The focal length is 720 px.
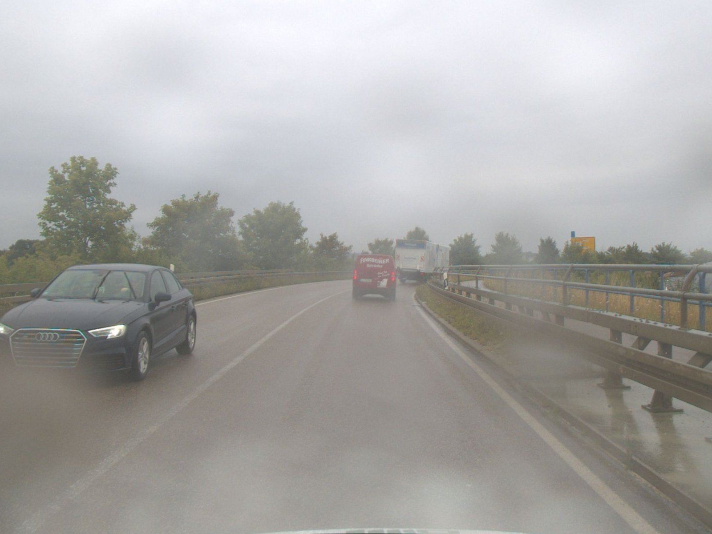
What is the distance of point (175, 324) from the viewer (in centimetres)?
1055

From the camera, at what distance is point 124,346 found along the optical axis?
9.25m

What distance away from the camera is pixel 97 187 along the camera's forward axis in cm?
2795

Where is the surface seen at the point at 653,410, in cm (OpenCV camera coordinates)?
(297, 137, 714)

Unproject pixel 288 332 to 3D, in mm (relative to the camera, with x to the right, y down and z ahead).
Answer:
(-1568, 1433, 16614)

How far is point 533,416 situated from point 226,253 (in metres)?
36.2

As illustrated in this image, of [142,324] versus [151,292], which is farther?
[151,292]

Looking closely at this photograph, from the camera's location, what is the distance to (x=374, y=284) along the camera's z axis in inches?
1168

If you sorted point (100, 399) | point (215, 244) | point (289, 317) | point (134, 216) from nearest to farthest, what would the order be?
point (100, 399)
point (289, 317)
point (134, 216)
point (215, 244)

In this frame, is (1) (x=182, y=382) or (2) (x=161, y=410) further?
(1) (x=182, y=382)

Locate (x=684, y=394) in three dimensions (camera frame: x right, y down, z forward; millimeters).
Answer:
(2801, 1041, 6108)

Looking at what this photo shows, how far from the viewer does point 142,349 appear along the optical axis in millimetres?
9396

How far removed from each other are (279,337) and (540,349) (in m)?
6.06

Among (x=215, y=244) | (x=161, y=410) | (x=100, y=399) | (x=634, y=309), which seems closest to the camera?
(x=161, y=410)

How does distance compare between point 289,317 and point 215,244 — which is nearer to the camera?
point 289,317

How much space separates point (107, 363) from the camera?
9.14 meters

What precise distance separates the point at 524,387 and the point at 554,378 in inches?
16.4

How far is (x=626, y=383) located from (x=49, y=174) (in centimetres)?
2509

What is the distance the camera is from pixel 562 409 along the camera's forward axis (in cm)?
747

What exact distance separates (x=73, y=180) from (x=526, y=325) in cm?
2167

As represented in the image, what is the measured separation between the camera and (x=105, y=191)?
2865 centimetres

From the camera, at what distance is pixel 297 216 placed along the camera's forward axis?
192ft

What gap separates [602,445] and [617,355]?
69.9 inches
